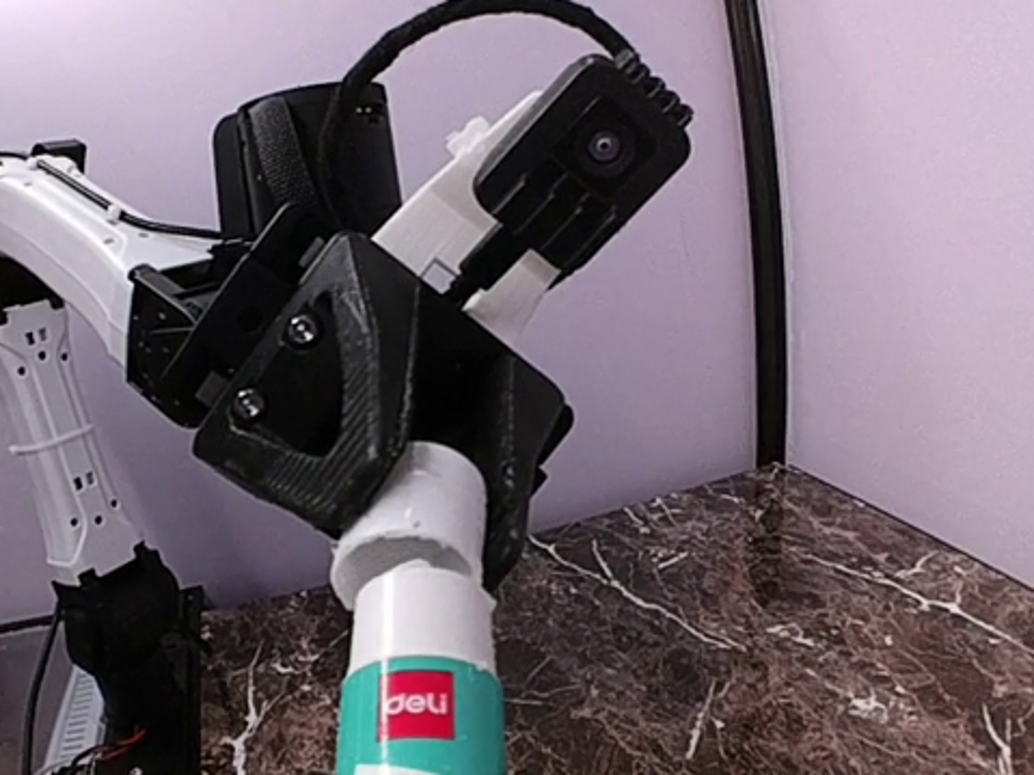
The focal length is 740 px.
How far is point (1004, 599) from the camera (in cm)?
49.5
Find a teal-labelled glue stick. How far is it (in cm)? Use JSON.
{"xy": [424, 765], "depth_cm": 8.2}
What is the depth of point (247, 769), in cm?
48.4
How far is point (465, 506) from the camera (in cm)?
12.0
